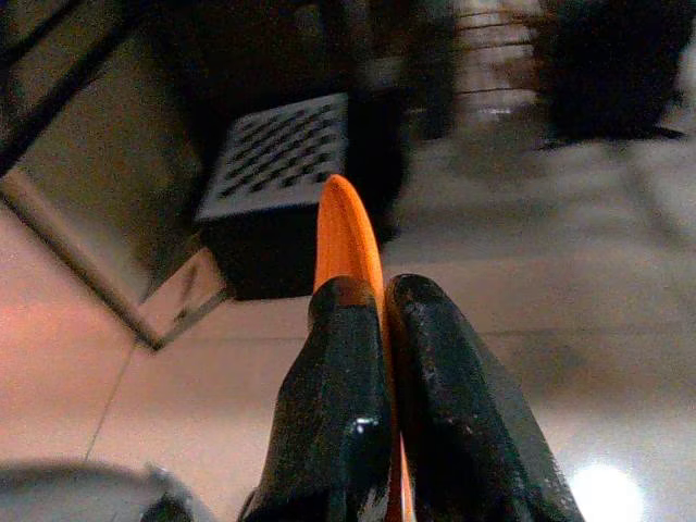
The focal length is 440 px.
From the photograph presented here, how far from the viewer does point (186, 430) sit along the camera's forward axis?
2.712ft

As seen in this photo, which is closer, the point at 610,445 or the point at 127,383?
the point at 610,445

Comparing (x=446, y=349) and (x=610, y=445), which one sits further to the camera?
(x=610, y=445)

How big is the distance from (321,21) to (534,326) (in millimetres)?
822

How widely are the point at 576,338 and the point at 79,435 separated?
0.968m

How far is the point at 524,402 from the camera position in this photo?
0.210 ft

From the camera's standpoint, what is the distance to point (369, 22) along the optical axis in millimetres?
1041

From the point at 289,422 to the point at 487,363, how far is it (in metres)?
0.031

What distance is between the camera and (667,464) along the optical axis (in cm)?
64.2

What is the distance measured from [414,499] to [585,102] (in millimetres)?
1179

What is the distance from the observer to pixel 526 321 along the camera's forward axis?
836 mm

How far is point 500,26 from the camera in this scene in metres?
1.109

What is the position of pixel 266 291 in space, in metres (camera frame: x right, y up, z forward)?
(-0.174, -0.076, 0.945)

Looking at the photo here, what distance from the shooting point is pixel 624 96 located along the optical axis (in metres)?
0.990

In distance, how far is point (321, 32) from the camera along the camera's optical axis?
1044 mm

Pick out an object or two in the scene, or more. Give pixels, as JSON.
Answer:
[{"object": "orange plate", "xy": [346, 233]}]

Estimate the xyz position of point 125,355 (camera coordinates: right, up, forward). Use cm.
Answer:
(-48.8, -21.6, 96.6)

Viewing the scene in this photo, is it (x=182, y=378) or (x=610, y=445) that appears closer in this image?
(x=610, y=445)
